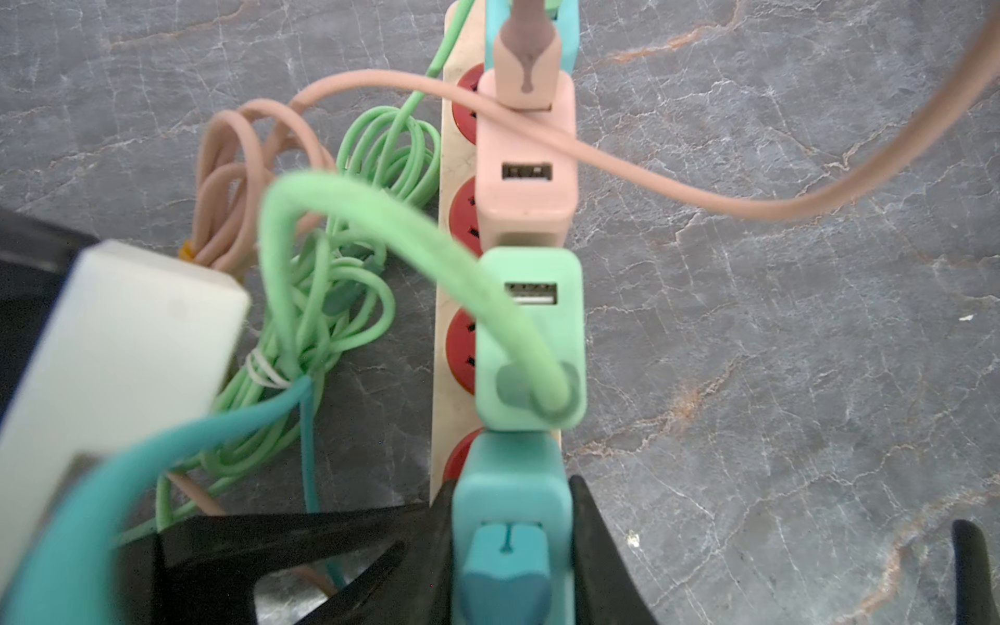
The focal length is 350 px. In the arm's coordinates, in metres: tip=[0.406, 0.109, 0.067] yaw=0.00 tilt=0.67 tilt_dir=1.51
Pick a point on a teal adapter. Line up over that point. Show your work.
Teal adapter: pixel (512, 500)
Spot straight below the gripper: (509, 504)
Error right in the picture ~ 0.000 m
Error up in the picture ~ 0.008 m
Picture right, in the arm's axes = (cos(yaw), sin(yaw)) = (cos(0.00), sin(0.00)) = (1.000, 0.000)
Picture up, in the arm's axes = (-sin(yaw), cos(yaw)) = (0.000, 1.000)
Move = error right * picture right + error up * picture up = 0.000 * (1.000, 0.000) + 0.008 * (0.000, 1.000) = (0.000, 0.008) m
Goal = tip + move = (0.406, 0.109) + (0.000, 0.008) = (0.406, 0.117) m
Distance to move = sqrt(0.000**2 + 0.008**2) = 0.008 m
Lined up already (within 0.02 m)? 0.008 < 0.02, so yes
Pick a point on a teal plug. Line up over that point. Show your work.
Teal plug: pixel (505, 582)
Spot straight below the gripper: (509, 504)
Error right in the picture ~ -0.002 m
Error up in the picture ~ -0.002 m
Picture right, in the arm's axes = (cos(yaw), sin(yaw)) = (cos(0.00), sin(0.00)) = (1.000, 0.000)
Picture up, in the arm's axes = (-sin(yaw), cos(yaw)) = (0.000, 1.000)
Move = error right * picture right + error up * picture up = -0.002 * (1.000, 0.000) + (-0.002) * (0.000, 1.000) = (-0.002, -0.002) m
Goal = tip + move = (0.406, 0.109) + (-0.002, -0.002) = (0.404, 0.107) m
Distance to move = sqrt((-0.002)**2 + (-0.002)**2) = 0.003 m
Lined up already (within 0.02 m)? 0.003 < 0.02, so yes
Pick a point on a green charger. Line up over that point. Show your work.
Green charger: pixel (539, 274)
Spot straight below the gripper: (509, 504)
Error right in the picture ~ 0.006 m
Error up in the picture ~ 0.053 m
Picture right, in the arm's axes = (cos(yaw), sin(yaw)) = (cos(0.00), sin(0.00)) = (1.000, 0.000)
Picture up, in the arm's axes = (-sin(yaw), cos(yaw)) = (0.000, 1.000)
Move = error right * picture right + error up * picture up = 0.006 * (1.000, 0.000) + 0.053 * (0.000, 1.000) = (0.006, 0.053) m
Goal = tip + move = (0.406, 0.109) + (0.006, 0.053) = (0.412, 0.162) m
Distance to move = sqrt(0.006**2 + 0.053**2) = 0.053 m
Lined up already (within 0.02 m)? 0.053 >= 0.02, so no
